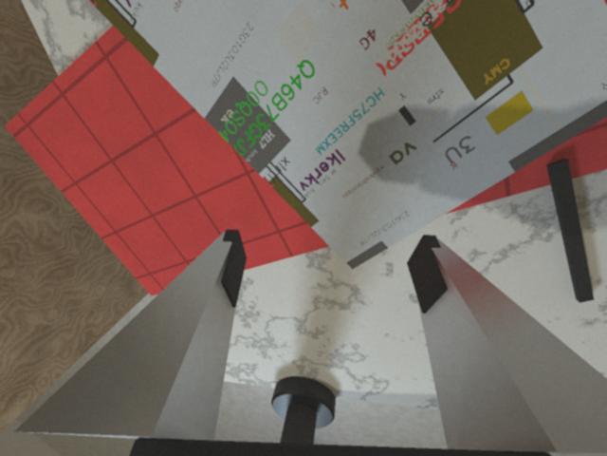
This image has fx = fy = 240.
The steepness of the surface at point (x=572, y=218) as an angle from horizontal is 0°.
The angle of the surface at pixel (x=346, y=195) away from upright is 90°.
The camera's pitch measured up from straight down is 30°.
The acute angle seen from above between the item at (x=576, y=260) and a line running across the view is 59°.
